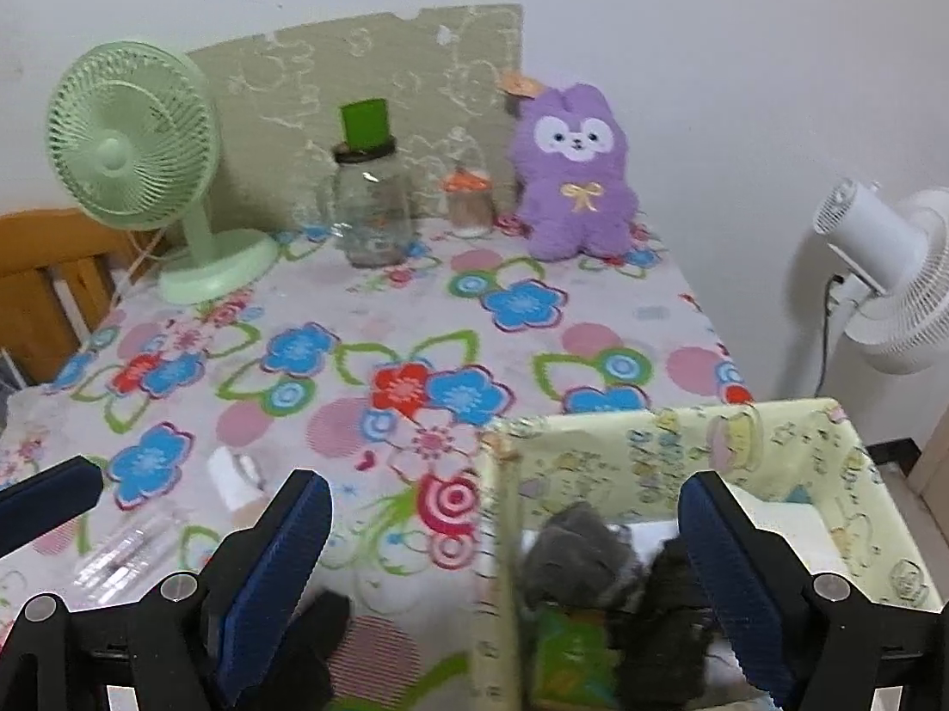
1. If the purple plush bunny at [567, 154] and the small bottle at [371, 197] swapped places, which way would the purple plush bunny at [567, 154] have to move across the image, left or right?
Left
2. If the arm swaps the places of the small bottle at [371, 197] and the purple plush bunny at [567, 154], which way does the small bottle at [371, 197] travel in the image, left or right?
Right
